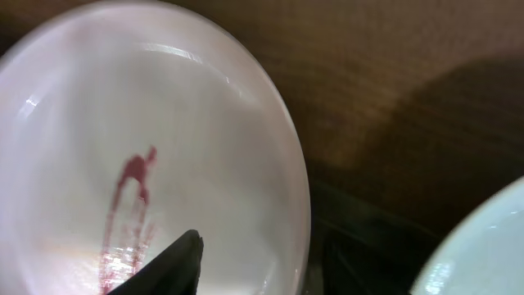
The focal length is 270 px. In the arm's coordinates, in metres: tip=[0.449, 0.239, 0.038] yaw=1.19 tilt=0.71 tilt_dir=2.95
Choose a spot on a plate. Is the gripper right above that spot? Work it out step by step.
Plate: at (151, 152)
Spot straight below the gripper: (270, 238)
Error right in the image ≈ -0.062 m
Error up in the image ≈ 0.043 m
Image right, in the arm's axes = (cos(yaw), sin(yaw)) = (cos(1.19), sin(1.19)) = (0.372, 0.928)
Image up, in the arm's axes = (-sin(yaw), cos(yaw)) = (-0.928, 0.372)
Move = error right · image right + error up · image up = -0.062 · (0.372, 0.928) + 0.043 · (-0.928, 0.372) = (-0.063, -0.042) m
Goal = tip + move = (0.449, 0.239) + (-0.063, -0.042) = (0.386, 0.197) m
Length of the move = √((-0.063)² + (-0.042)²) = 0.076 m
Lined up (within 0.02 m)? 0.076 ≥ 0.02, so no
